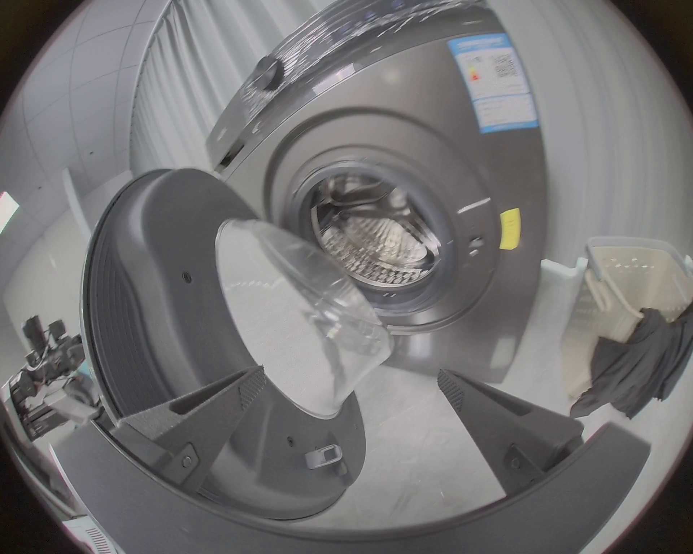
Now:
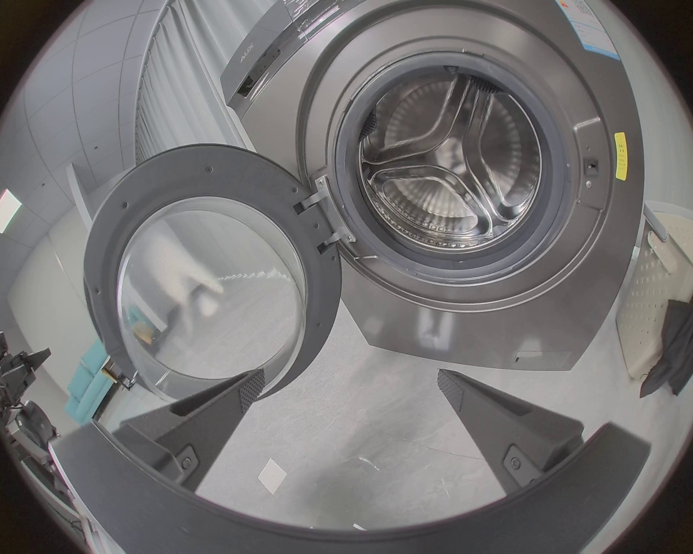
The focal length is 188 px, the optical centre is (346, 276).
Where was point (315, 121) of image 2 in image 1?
[276, 198]
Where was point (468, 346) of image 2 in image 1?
[404, 357]
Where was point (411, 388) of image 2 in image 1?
[365, 389]
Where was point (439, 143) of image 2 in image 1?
[389, 190]
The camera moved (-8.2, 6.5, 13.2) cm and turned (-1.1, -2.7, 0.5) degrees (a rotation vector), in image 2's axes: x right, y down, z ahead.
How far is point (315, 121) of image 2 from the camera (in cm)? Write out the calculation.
Match in image 1: (276, 198)
Lens distortion: too large to triangulate
Estimated depth ≈ 23.1 cm
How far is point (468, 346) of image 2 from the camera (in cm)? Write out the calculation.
Match in image 1: (404, 357)
Lens distortion: too large to triangulate
Estimated depth ≈ 36.2 cm
